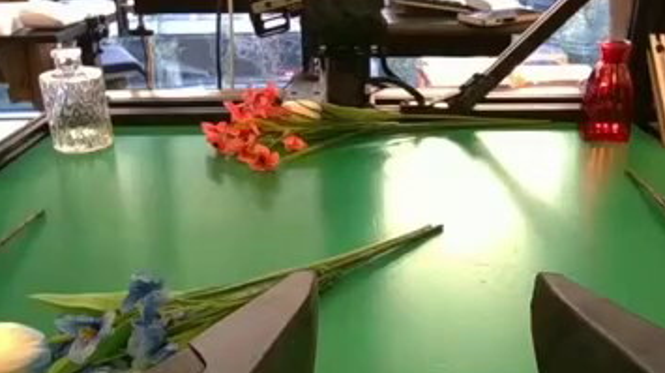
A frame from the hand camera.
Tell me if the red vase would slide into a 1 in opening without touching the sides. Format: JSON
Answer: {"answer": false}
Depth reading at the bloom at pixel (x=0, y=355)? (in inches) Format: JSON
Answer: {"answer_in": 12.3}
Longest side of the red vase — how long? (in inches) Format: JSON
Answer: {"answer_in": 4.4}
